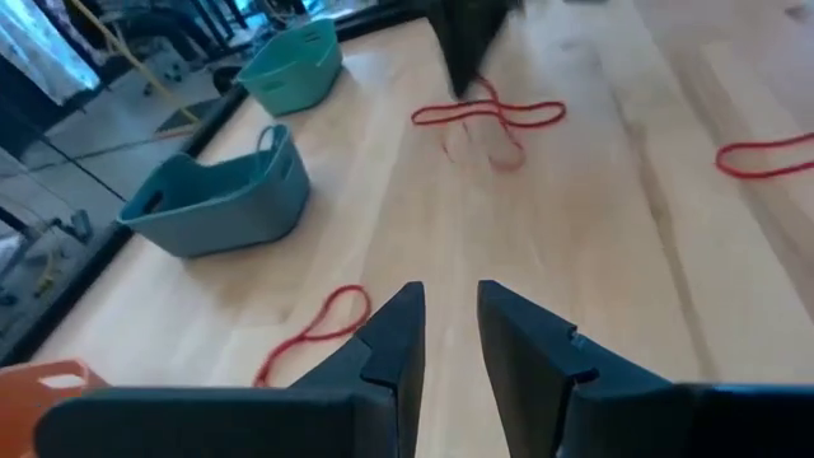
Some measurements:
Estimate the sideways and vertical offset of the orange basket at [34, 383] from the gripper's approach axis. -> 24.0 cm left and 11.6 cm down.
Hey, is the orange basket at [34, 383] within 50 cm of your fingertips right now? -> Yes.
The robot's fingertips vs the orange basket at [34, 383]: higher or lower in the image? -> Higher.
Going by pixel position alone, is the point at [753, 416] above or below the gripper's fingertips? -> Below.
